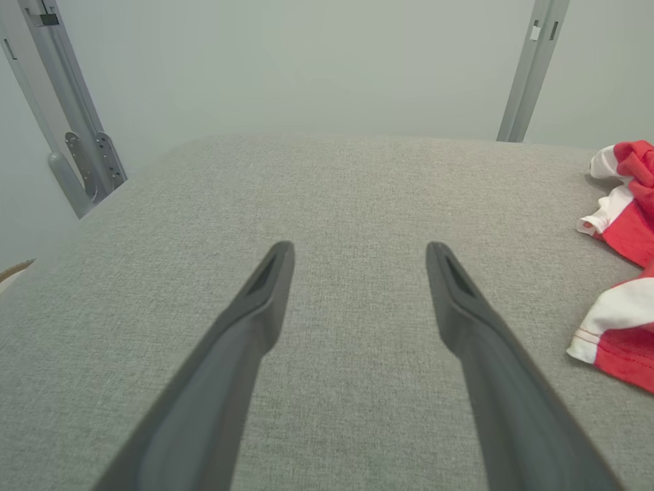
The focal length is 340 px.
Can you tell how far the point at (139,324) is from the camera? The depth is 22 cm.
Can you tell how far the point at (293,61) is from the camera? The depth is 62 cm.
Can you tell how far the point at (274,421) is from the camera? The depth is 17 cm.
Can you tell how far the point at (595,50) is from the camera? The depth is 57 cm.
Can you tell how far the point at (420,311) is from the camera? The depth is 22 cm.
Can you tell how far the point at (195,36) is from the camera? The depth is 61 cm.
